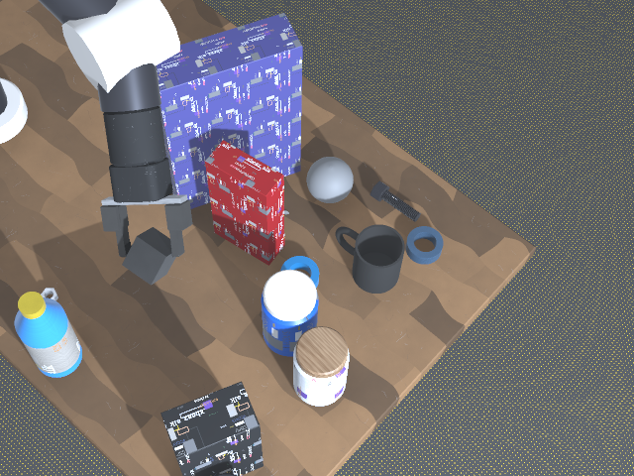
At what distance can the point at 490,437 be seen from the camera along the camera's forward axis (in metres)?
2.175

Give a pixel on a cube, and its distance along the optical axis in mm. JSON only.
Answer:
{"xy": [150, 256], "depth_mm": 1038}

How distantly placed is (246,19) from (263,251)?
153.5cm

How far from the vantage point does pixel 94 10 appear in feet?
3.163

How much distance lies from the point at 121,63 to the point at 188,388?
19.03 inches

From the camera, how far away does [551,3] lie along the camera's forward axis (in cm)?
279.7

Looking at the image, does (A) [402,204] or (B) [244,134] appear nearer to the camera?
(B) [244,134]

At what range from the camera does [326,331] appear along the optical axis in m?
1.205

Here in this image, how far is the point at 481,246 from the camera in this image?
1.396 meters

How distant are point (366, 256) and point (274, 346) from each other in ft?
0.635

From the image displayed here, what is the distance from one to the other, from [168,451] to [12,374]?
3.607ft

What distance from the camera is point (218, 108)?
1.240 metres

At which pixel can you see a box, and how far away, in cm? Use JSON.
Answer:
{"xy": [232, 101], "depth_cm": 124.0}

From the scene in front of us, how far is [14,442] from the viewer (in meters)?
2.143

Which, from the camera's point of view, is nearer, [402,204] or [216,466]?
[216,466]

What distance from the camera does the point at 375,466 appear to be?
213.7 cm

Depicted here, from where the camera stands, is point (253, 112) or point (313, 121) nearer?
point (253, 112)

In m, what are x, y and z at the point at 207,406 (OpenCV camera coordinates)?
(-0.123, 0.188, 1.103)

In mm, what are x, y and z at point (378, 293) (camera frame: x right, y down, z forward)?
(85, 76, 1354)
